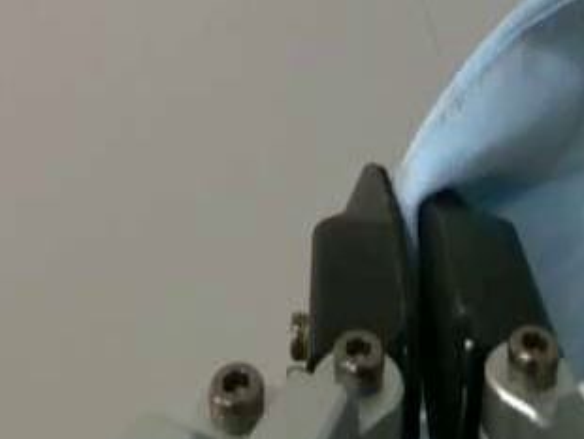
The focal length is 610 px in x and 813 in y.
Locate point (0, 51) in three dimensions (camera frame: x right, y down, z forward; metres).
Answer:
(-0.207, -0.090, 0.451)

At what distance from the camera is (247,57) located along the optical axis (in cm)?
46.1

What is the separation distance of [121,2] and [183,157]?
0.307 feet

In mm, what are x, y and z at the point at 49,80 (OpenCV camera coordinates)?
(-174, -75, 455)

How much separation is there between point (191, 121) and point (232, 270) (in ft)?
0.300

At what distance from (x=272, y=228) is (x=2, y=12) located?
0.224 meters

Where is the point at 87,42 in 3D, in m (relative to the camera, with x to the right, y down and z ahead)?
(-0.147, -0.096, 0.452)

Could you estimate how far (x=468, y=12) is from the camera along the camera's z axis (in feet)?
1.508

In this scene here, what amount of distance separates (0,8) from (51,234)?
126 mm

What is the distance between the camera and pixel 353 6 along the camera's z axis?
1.498ft

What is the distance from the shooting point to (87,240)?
47.3 cm

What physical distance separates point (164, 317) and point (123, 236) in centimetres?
5.7

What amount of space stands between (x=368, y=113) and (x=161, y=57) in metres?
0.158

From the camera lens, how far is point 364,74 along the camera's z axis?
1.531 feet

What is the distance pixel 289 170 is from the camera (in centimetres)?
47.4

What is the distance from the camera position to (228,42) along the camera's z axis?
45.9 centimetres

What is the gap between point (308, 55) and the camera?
0.463 metres

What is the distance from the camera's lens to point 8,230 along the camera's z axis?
0.470 m
